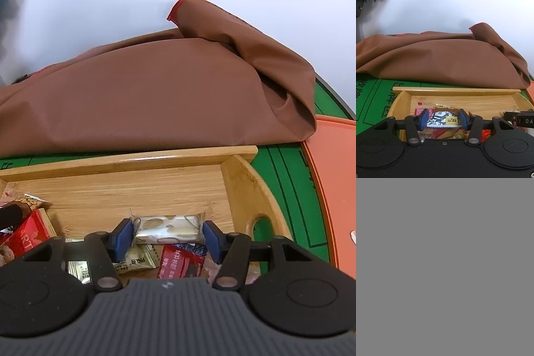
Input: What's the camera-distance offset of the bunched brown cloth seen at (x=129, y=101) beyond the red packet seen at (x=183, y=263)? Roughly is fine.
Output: 10 centimetres
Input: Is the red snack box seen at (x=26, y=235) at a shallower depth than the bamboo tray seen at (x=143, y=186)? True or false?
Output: true
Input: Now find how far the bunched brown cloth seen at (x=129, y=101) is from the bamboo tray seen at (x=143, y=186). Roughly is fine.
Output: 11 centimetres
